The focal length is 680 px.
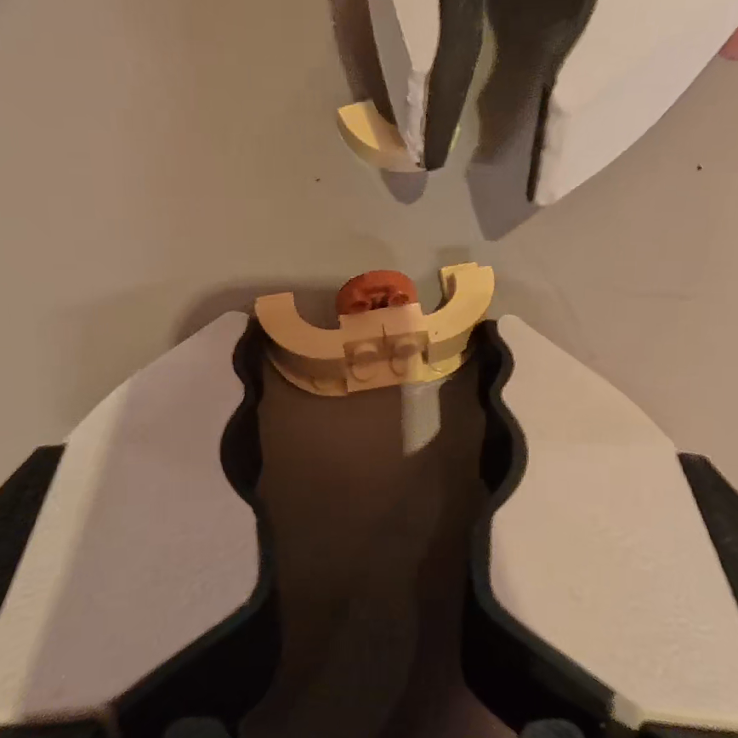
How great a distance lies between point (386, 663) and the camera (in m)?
0.134

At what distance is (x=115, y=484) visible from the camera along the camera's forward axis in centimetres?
8.6

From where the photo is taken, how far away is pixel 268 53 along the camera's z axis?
0.160m

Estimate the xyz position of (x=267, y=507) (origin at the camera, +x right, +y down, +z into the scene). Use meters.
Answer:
(-0.021, 0.028, 0.139)

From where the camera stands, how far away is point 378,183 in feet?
0.505

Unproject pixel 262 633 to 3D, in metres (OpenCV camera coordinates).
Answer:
(-0.011, 0.029, 0.074)

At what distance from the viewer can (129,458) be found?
9.0 centimetres

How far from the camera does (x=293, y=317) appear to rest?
0.132 m

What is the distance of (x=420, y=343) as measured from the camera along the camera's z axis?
132mm

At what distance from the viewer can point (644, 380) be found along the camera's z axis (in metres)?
0.147

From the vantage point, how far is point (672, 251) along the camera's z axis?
15.3cm
